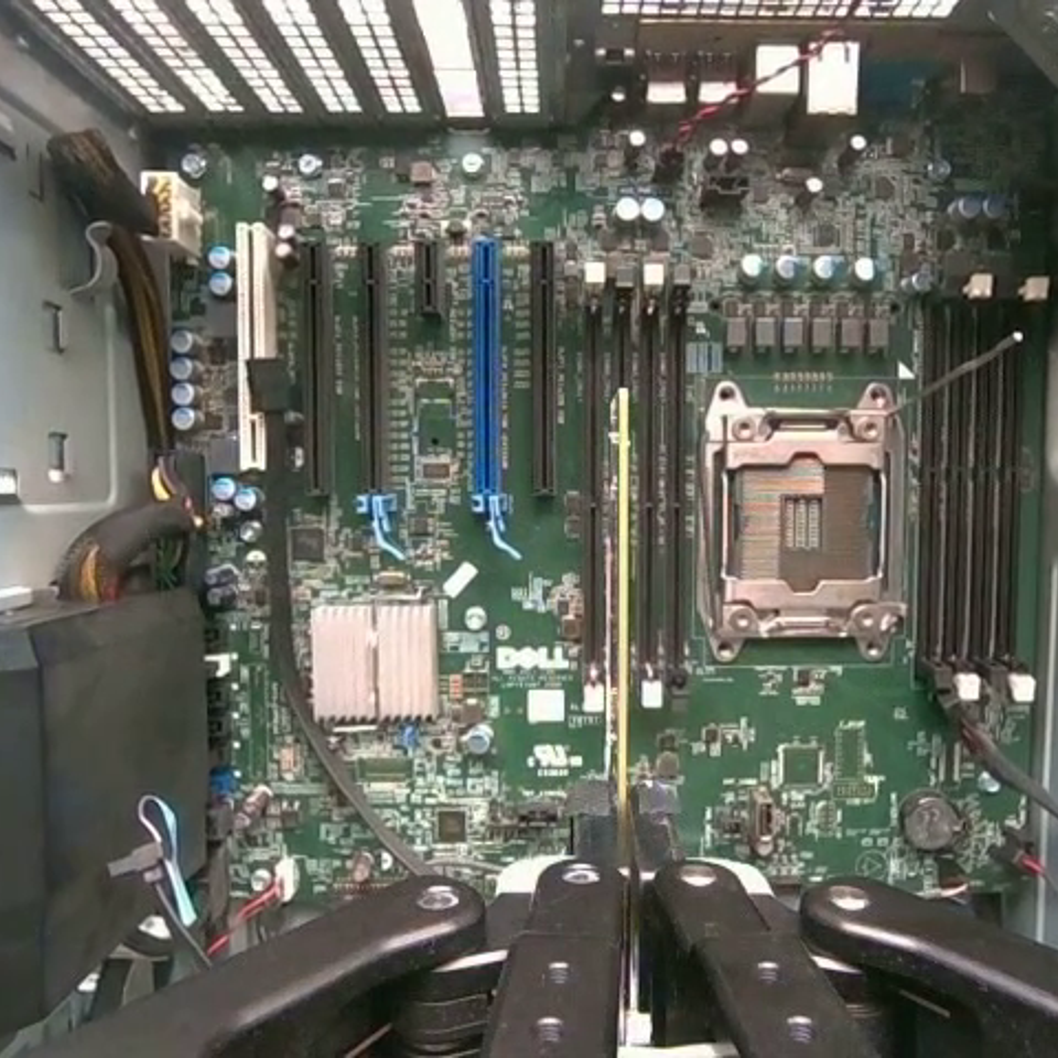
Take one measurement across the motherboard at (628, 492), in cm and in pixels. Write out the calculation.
Real size ≈ 30.4 cm
Opposite edges: (215, 497), (1038, 489)
Size in pixels = √((1038 - 215)² + (497 - 489)²) = 823 px
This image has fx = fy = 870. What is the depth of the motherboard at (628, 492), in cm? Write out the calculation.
Distance = focal length × real size / size in pixels = 870 × 30.4 / 823 = 32.1 cm
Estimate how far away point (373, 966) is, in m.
0.088
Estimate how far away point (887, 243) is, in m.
0.318
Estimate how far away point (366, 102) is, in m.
0.292
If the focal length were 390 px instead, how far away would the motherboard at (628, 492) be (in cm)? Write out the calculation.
Distance = focal length × real size / size in pixels = 390 × 30.4 / 823 = 14.4 cm
